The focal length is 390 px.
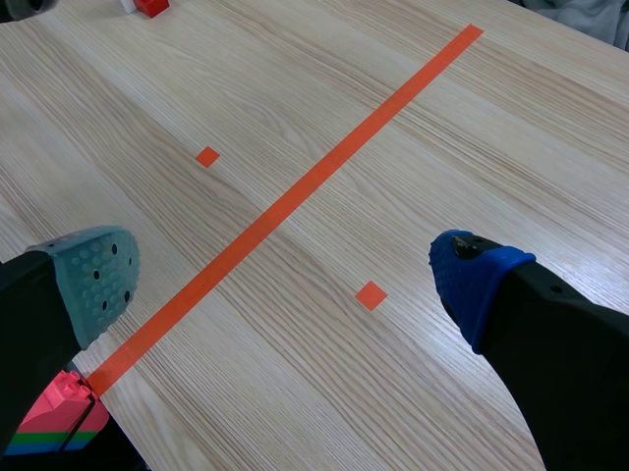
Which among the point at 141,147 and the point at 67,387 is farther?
the point at 141,147

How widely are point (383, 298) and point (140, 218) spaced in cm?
24.5

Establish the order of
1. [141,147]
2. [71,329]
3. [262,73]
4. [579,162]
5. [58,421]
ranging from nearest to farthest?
[71,329]
[58,421]
[579,162]
[141,147]
[262,73]

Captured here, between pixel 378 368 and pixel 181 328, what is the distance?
169mm

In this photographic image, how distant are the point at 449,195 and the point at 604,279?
0.147 meters

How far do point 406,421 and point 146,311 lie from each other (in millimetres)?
234

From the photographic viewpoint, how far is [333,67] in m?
0.440

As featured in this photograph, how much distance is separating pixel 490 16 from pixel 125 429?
22.61 inches

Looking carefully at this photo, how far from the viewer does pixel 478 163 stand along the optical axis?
37.6 cm

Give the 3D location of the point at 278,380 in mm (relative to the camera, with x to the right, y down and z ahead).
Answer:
(-34, 117, 307)

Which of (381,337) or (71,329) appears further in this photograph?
(381,337)

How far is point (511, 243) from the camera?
34.0 centimetres

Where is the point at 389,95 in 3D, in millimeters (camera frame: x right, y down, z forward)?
(75, -151, 418)

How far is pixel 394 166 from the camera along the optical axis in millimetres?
381

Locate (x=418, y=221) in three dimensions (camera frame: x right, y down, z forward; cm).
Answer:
(9.0, -1.2, 35.5)

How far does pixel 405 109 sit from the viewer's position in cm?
40.8

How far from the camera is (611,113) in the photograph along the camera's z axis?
390 millimetres

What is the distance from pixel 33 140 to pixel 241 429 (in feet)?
1.267

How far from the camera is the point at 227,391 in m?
0.305

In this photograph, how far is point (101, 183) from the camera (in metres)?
0.395

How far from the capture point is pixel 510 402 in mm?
289

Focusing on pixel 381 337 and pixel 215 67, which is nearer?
pixel 381 337

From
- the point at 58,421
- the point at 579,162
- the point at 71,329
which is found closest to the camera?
the point at 71,329
